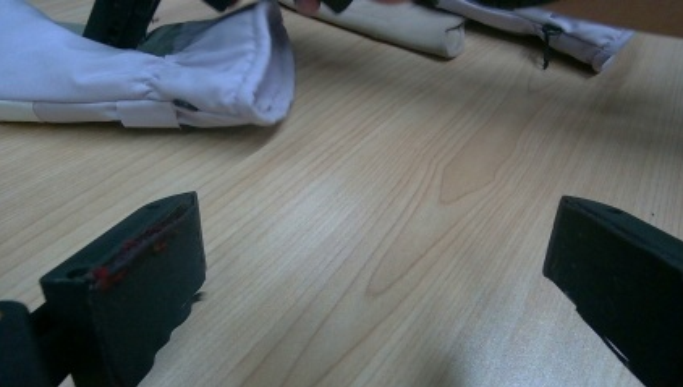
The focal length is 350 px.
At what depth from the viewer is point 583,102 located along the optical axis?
226mm

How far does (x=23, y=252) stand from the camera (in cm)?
13.2

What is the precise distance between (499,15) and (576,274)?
0.842 ft

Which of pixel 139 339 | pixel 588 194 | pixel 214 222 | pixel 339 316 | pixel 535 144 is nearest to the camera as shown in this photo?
pixel 139 339

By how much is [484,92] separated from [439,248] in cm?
13.1

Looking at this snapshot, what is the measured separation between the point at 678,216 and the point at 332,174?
164mm

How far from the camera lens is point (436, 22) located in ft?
0.895

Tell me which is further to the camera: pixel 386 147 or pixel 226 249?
pixel 386 147

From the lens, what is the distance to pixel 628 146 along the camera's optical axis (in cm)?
19.7

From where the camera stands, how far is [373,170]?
0.569 ft

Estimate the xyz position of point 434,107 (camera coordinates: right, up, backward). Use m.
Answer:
(0.056, 0.052, -0.213)

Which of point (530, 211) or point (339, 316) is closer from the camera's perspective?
point (339, 316)

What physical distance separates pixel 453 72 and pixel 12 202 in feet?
0.833

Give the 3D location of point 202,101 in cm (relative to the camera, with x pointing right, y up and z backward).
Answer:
(-6.2, 4.1, -15.7)

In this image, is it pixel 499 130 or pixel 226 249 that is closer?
pixel 226 249

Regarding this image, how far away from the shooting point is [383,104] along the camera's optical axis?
0.699ft

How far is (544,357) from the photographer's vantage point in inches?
4.62

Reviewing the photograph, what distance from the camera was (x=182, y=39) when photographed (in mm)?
189

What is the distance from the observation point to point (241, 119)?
0.536 ft

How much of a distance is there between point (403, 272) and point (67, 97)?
172 millimetres

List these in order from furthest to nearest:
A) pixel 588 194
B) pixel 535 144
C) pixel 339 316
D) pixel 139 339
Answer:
1. pixel 535 144
2. pixel 588 194
3. pixel 339 316
4. pixel 139 339

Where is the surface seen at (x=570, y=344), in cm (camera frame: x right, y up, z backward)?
(7.9, -5.2, -12.1)
